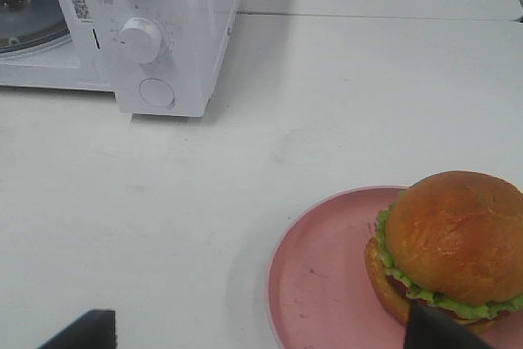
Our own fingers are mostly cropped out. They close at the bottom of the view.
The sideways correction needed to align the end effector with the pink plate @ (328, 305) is 6.0 centimetres right.
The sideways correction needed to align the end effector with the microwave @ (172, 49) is 7.4 centimetres left.
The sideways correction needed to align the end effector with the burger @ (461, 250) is 13.3 centimetres right.
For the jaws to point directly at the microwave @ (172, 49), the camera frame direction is up.
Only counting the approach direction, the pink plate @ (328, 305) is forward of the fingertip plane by 23.6 centimetres.
